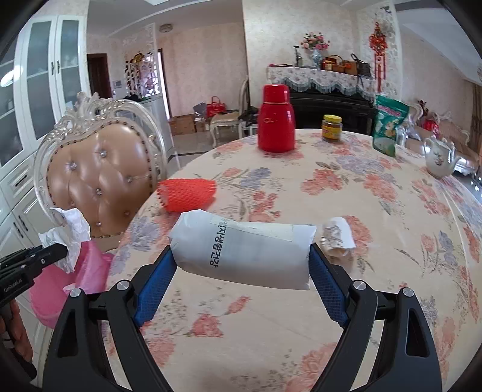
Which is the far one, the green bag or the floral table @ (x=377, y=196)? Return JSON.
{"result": "green bag"}
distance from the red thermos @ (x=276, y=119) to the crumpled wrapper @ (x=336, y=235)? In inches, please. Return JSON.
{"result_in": 17.6}
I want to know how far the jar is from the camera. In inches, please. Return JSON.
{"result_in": 26.2}
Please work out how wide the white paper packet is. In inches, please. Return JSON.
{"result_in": 1.5}
